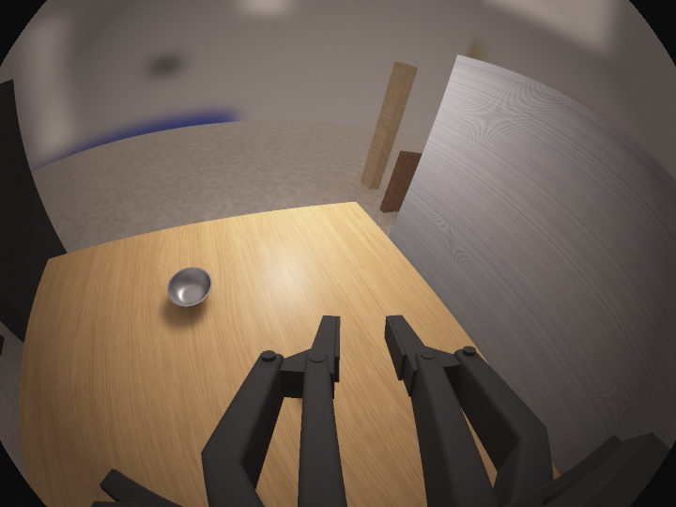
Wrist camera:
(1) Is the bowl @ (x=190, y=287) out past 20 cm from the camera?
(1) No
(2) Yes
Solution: 2
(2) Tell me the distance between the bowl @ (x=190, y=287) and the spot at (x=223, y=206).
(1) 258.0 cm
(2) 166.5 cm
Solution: 2
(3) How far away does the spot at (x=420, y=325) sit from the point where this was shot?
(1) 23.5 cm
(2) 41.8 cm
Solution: 2
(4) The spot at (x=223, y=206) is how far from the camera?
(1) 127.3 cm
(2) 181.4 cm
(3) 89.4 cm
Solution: 2
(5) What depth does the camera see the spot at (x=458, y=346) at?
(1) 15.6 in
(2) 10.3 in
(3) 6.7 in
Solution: 1
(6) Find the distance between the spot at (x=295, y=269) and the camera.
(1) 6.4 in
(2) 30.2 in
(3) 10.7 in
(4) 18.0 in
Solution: 4
